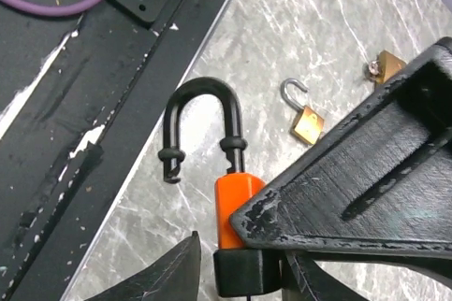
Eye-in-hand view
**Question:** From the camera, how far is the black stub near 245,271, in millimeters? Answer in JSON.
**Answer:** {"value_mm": 121}

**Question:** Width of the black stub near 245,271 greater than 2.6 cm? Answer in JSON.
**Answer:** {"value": false}

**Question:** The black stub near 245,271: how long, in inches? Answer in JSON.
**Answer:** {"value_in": 1}

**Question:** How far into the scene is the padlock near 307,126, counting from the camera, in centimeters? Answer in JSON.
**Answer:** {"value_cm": 42}

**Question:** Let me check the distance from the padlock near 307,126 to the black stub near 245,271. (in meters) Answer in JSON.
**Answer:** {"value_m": 0.33}

